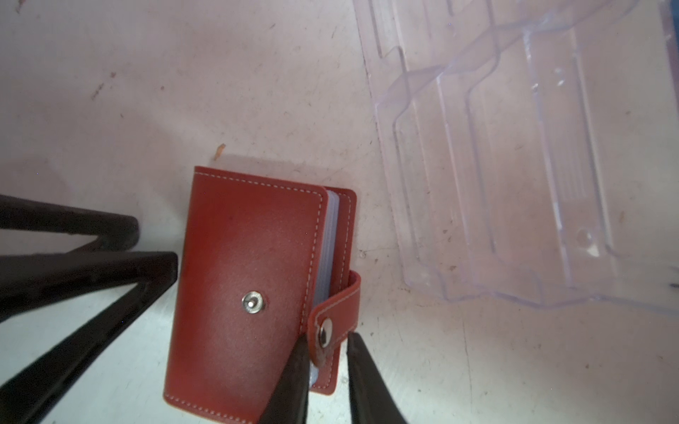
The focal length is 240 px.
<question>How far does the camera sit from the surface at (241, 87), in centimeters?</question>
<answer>About 13.0 cm.</answer>
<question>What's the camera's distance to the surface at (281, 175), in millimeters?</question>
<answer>Roughly 131 mm from the viewpoint.</answer>
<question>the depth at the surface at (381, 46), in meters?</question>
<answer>It's 0.135 m away.</answer>
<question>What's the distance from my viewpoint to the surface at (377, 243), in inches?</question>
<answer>Roughly 5.3 in from the viewpoint.</answer>
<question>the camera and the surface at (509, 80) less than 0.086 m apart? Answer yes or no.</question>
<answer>No.</answer>
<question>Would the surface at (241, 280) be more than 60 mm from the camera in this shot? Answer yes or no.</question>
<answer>Yes.</answer>
